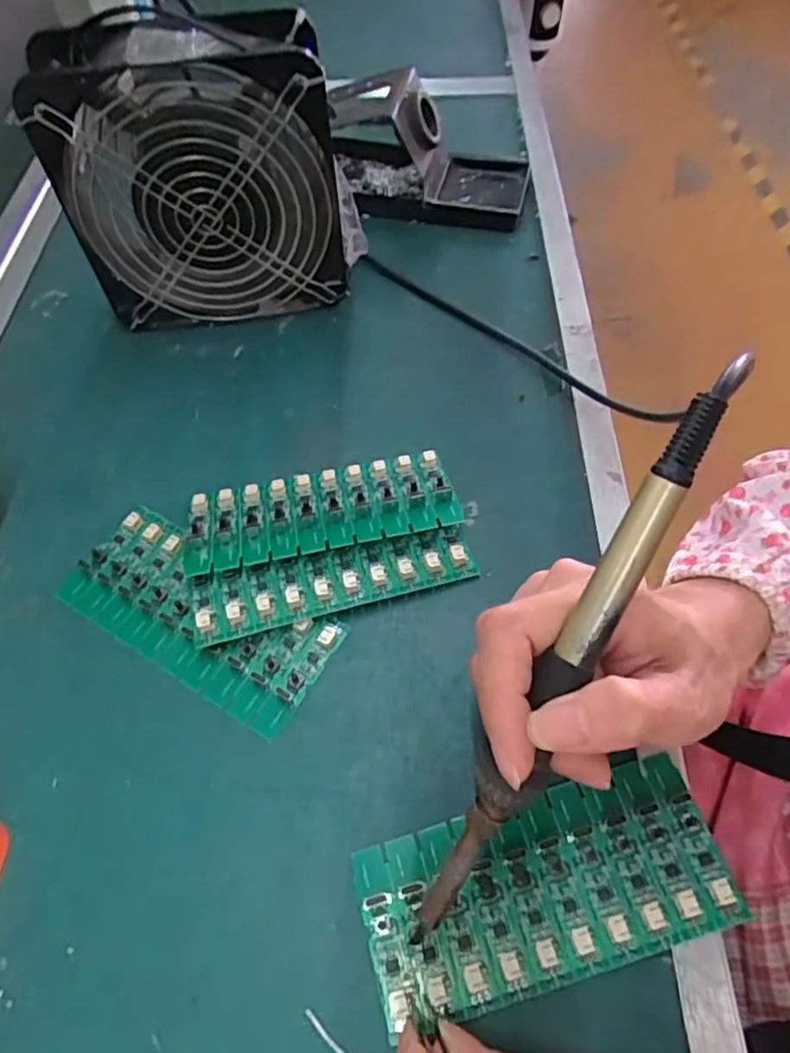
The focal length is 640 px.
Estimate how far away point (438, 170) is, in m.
0.446
